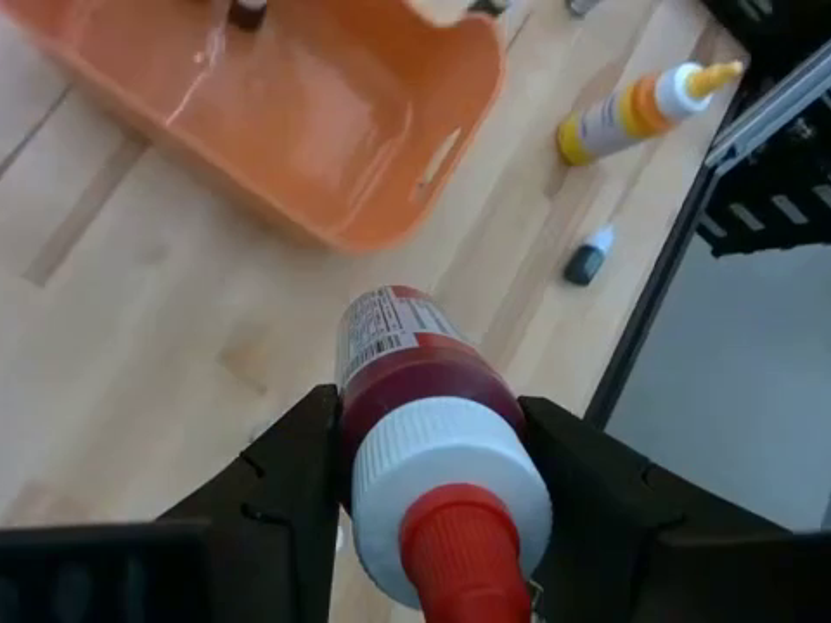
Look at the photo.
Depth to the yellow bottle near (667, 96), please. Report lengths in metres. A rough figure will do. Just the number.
0.30
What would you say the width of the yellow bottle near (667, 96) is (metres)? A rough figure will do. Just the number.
0.03
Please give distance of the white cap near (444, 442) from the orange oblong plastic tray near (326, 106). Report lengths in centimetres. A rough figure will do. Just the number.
29
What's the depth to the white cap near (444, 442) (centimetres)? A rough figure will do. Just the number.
7
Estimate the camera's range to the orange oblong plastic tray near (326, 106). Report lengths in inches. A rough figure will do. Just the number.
13
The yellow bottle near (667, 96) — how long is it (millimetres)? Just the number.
112
